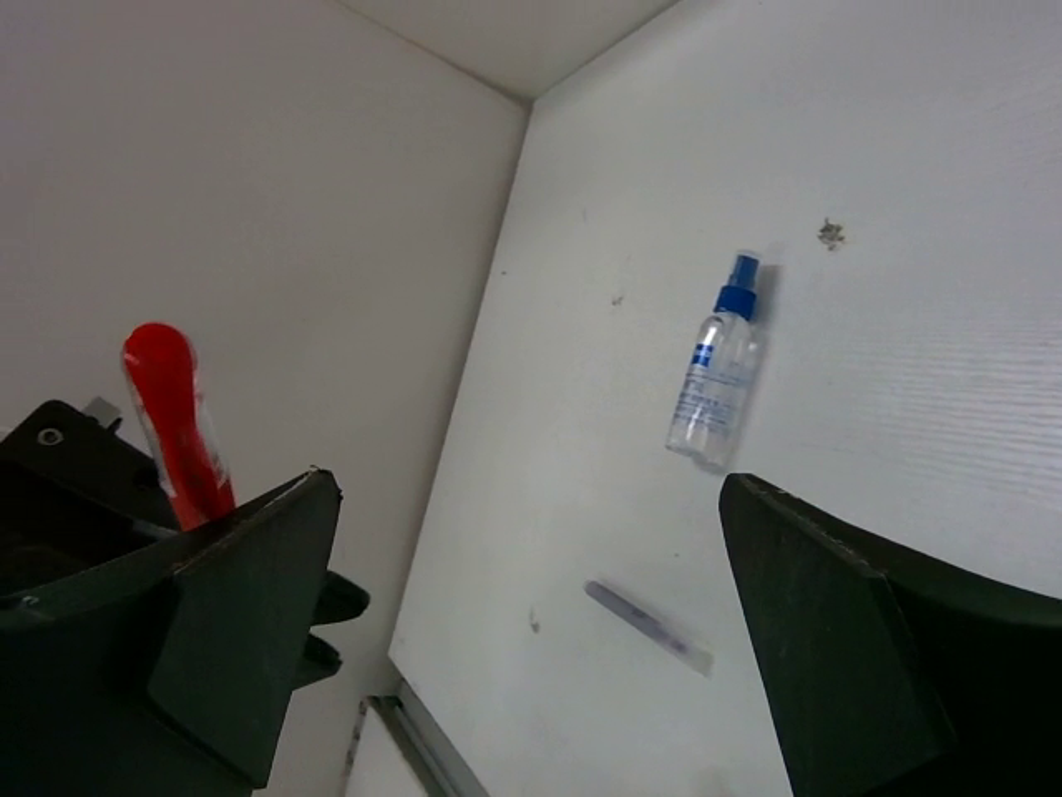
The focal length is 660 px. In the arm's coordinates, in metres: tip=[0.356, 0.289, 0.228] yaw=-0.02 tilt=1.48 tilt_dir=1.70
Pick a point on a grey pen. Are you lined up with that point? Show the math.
Grey pen: pixel (676, 643)
Where the gripper would land if lowered straight down: (1014, 610)
Gap right in the picture ~ -0.183 m
Gap up in the picture ~ 0.016 m (as if seen from straight overhead; perspective puts the point's pixel below the landing spot)
Picture right, in the arm's axes = (cos(yaw), sin(yaw)) = (cos(-0.02), sin(-0.02)) = (1.000, -0.020)
Picture up, in the arm's axes = (-sin(yaw), cos(yaw)) = (0.020, 1.000)
Move = gap right * picture right + gap up * picture up = -0.183 * (1.000, -0.020) + 0.016 * (0.020, 1.000) = (-0.183, 0.020) m
New position = tip + move = (0.356, 0.289) + (-0.183, 0.020) = (0.173, 0.309) m
Length of the move = sqrt((-0.183)**2 + 0.020**2) = 0.184 m
Lined up (within 0.02 m)? 0.184 >= 0.02, so no
